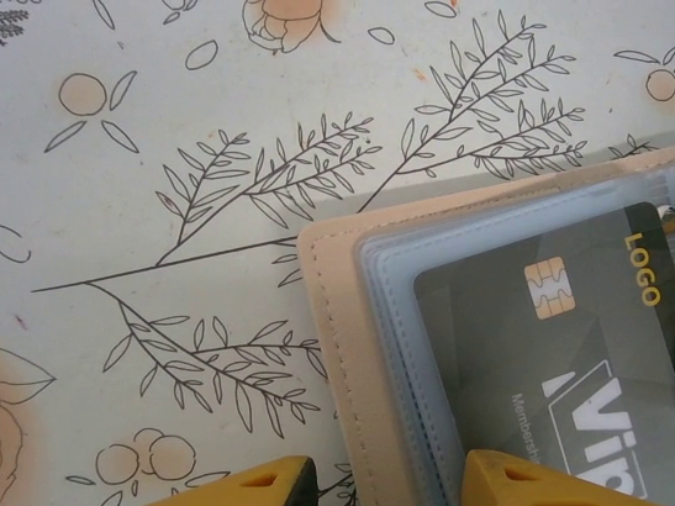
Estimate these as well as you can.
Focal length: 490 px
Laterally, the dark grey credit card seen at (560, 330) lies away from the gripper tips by 3.4cm to the right.
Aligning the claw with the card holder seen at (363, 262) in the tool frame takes 0.6cm to the left and 3.6cm up.
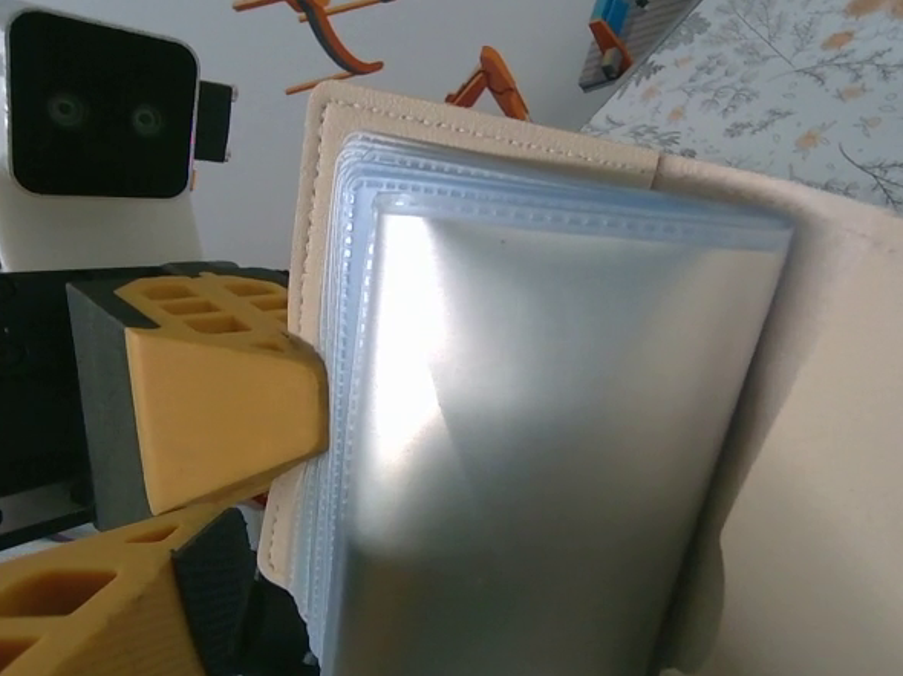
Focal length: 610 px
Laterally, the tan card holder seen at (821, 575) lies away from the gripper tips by 3.9cm to the right.
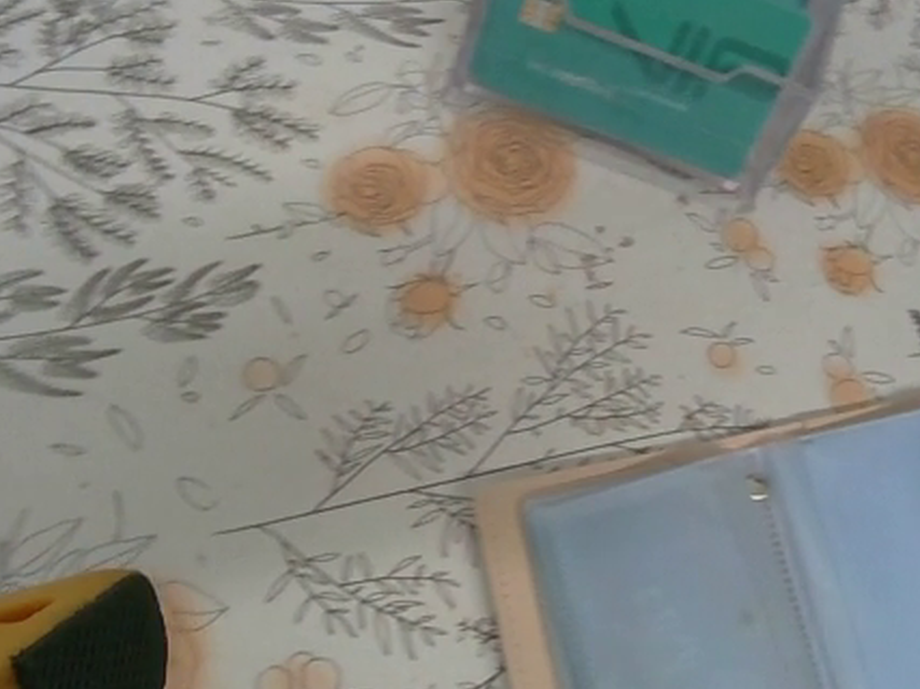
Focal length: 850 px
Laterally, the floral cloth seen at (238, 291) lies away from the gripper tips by 8.9cm to the left.
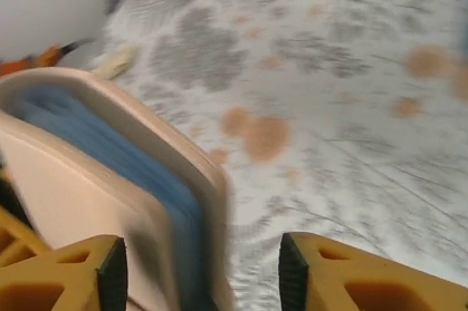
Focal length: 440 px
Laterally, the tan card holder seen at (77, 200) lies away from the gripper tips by 3.0cm to the left.
